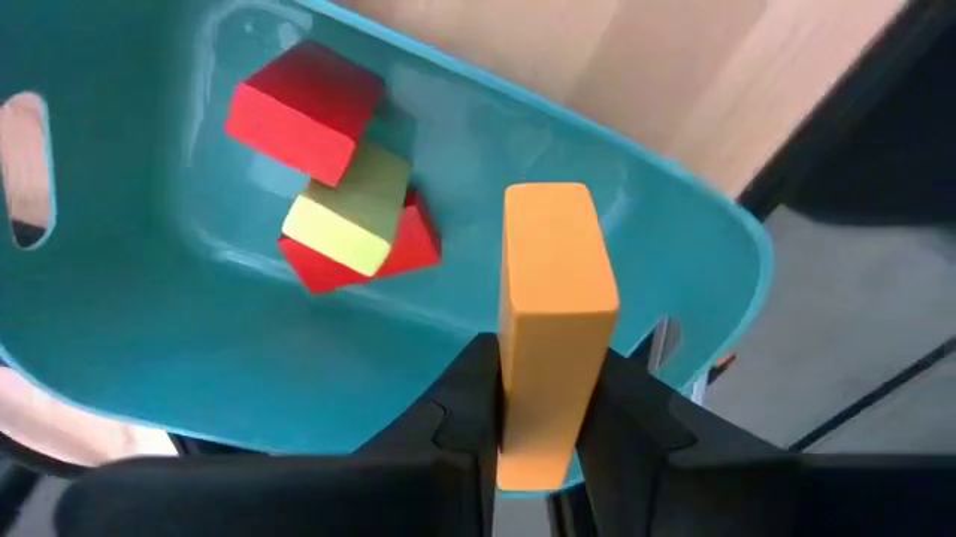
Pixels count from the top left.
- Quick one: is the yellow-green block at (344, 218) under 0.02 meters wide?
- no
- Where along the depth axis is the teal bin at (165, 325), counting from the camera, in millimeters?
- 182 millimeters
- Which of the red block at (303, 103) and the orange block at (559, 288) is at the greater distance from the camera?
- the red block
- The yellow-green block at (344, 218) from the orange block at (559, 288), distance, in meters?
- 0.105 meters
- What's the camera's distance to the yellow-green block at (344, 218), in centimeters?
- 15.2 centimeters
